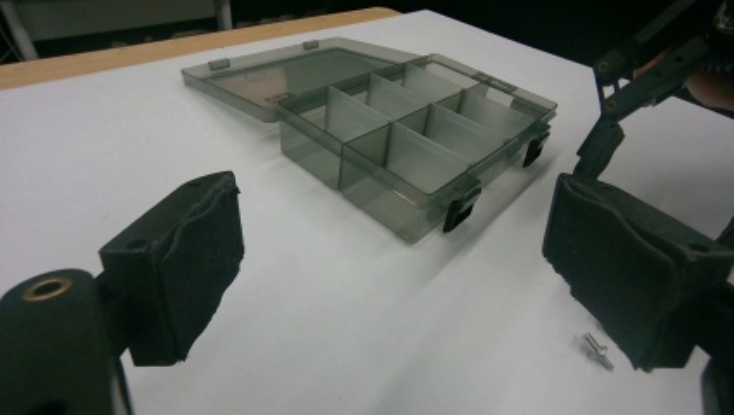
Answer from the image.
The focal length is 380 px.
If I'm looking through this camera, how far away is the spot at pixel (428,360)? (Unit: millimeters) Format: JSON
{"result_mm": 177}
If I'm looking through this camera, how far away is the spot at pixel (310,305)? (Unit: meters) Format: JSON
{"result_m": 0.191}
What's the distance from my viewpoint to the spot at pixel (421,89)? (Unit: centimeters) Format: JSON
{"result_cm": 34.3}
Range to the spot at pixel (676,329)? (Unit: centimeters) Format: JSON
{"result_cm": 6.5}
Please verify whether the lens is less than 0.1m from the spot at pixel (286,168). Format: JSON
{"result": false}
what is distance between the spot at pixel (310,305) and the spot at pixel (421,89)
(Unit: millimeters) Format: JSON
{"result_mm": 232}
